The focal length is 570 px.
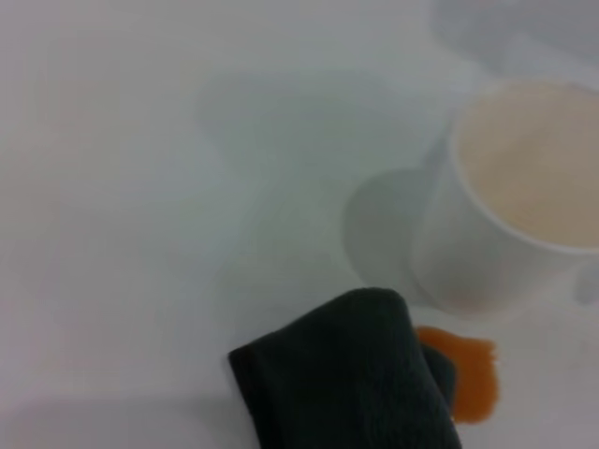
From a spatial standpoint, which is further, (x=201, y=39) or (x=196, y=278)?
(x=201, y=39)

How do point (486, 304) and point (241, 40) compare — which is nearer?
point (486, 304)

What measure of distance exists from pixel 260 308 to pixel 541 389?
11.5 centimetres

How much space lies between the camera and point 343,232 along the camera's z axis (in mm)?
251

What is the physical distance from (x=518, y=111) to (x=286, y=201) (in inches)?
4.03

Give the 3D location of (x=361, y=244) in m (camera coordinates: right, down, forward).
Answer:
(0.030, 0.008, 0.249)

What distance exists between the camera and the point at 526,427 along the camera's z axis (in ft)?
0.717

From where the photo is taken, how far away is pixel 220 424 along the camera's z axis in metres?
0.206

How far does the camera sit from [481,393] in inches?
8.76

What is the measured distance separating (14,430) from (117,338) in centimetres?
4.5

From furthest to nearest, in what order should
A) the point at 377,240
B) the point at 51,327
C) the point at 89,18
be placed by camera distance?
the point at 89,18, the point at 377,240, the point at 51,327

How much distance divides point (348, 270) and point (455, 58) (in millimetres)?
145

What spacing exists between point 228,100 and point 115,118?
5.4cm

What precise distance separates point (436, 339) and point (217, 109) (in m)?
0.146

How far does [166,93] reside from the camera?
0.909 ft

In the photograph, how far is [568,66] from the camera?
318mm

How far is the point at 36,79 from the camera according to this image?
27.2 cm

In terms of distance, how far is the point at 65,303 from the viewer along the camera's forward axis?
8.72 inches

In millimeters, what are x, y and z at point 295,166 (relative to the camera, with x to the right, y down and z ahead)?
(1, -28, 265)

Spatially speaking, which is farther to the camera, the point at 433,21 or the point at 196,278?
the point at 433,21

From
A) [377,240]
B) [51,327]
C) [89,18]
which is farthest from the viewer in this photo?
[89,18]

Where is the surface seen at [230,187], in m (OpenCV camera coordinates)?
(-0.028, -0.018, 0.255)

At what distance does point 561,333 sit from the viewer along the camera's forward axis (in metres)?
0.239
